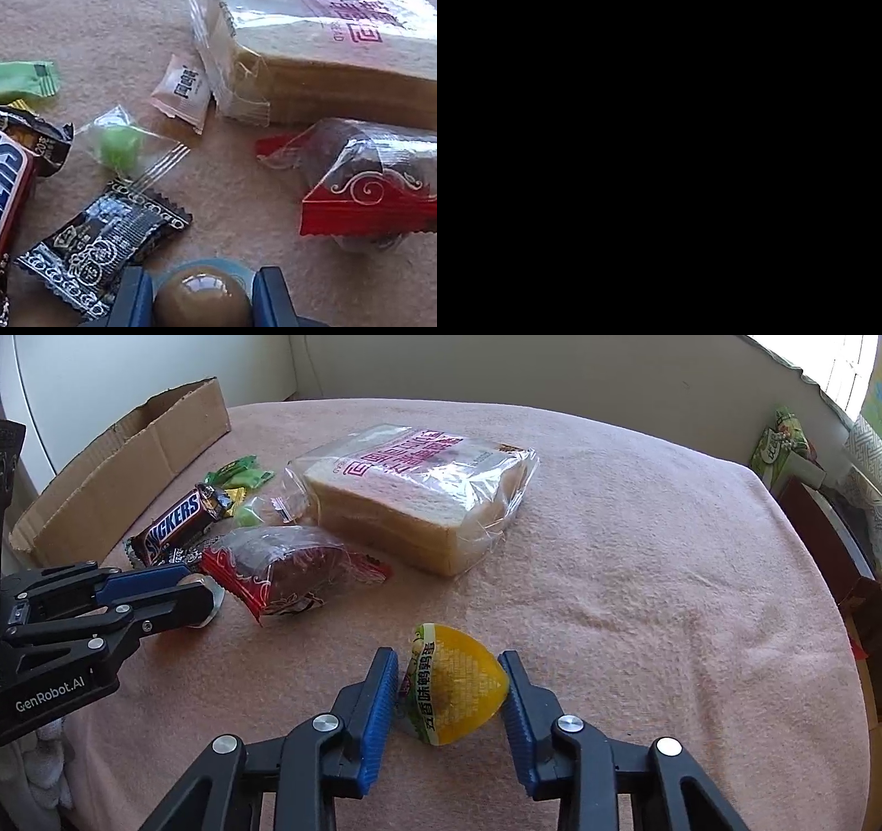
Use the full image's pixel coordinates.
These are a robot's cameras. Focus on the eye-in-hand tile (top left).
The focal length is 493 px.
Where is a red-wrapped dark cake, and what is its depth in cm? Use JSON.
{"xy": [388, 185], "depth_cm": 11.7}
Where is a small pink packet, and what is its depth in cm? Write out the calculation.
Position in the image: (185, 91)
Endpoints: (162, 77), (210, 103)
Apparent span = √((210 − 162)² + (103 − 77)²) = 55 px
Actual span ≈ 2.1 cm
Distance from the camera = focal length × actual span / apparent span = 493 × 2.1 / 55 = 18.8 cm
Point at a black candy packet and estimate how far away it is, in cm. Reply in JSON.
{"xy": [106, 246], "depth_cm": 12.9}
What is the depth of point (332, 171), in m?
0.118
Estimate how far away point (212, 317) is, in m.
0.110
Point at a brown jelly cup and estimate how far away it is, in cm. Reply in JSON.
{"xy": [202, 314], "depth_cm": 11.1}
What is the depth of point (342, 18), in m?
0.176
